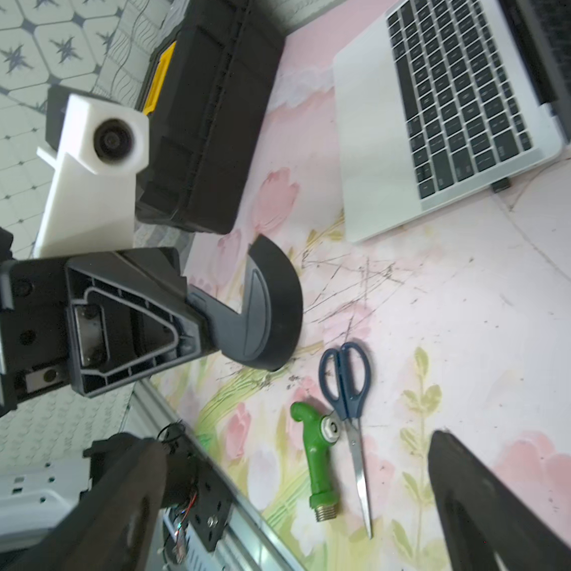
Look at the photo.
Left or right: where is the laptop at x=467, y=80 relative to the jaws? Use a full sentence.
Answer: For alignment with the laptop at x=467, y=80, the direction of travel is right.
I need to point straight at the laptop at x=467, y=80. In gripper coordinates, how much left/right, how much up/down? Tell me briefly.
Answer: Go 17.6 cm right and 8.8 cm up.
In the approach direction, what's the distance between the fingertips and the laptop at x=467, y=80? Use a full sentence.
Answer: In the gripper's forward direction, the gap from the tips to the laptop at x=467, y=80 measures 32.7 cm.
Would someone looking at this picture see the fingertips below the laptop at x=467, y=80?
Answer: Yes.
